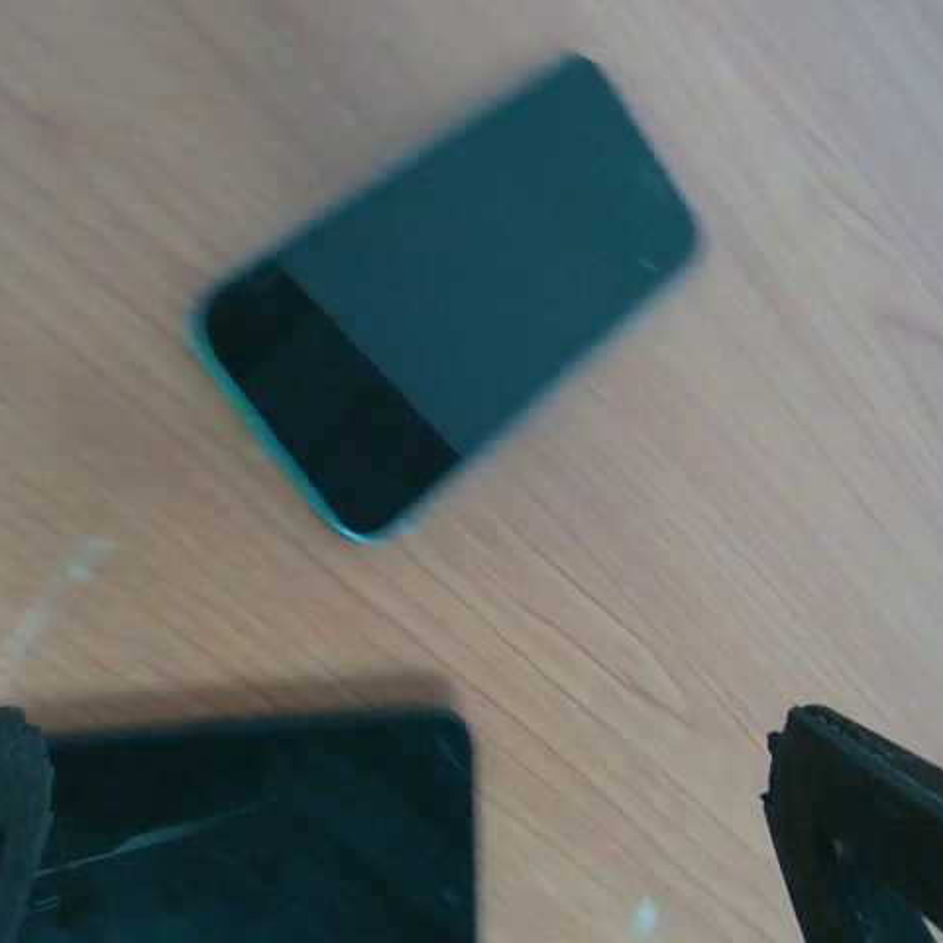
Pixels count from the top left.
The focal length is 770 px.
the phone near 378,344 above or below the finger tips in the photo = Above
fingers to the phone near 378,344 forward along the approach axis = 11cm
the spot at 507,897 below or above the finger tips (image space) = Below
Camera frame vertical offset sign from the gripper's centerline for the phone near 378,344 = Up
